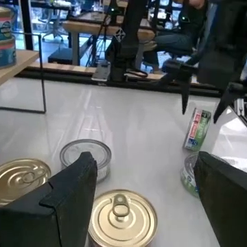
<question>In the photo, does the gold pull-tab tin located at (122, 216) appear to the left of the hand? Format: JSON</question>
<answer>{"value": true}</answer>
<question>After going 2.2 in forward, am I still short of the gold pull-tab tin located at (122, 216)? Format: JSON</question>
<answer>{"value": true}</answer>
